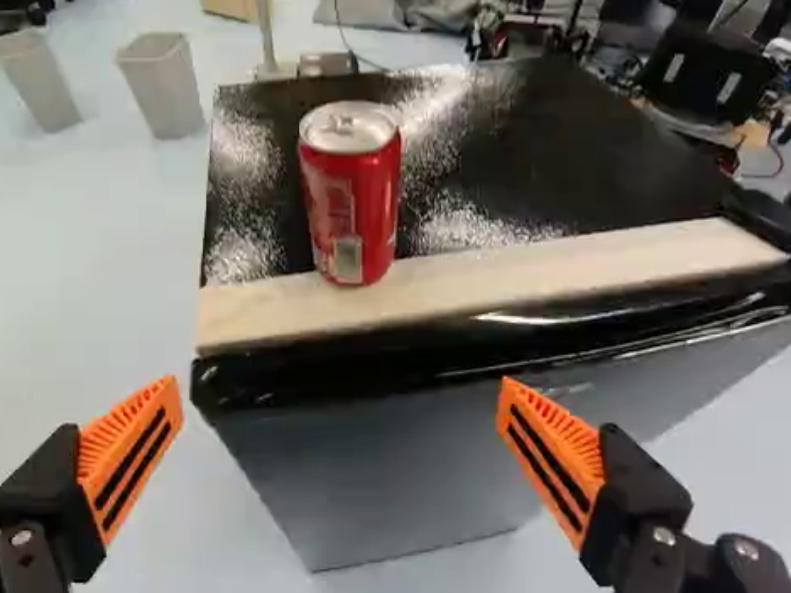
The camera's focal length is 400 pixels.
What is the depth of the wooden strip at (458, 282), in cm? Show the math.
Actual size ≈ 42.1 cm
Endpoints: (199, 321), (756, 238)
Size in pixels = √((756 − 199)² + (321 − 238)²) = 563 px
Distance = focal length × actual size ÷ size in pixels = 400 × 42.1 ÷ 563 = 29.9 cm
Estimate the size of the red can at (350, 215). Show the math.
Actual size ≈ 11.1 cm
Endpoints: (350, 102), (350, 284)
Size in pixels = 284 − 102 = 182 px
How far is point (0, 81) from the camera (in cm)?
249.3
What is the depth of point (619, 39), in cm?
258.9
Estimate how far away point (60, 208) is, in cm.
164.7
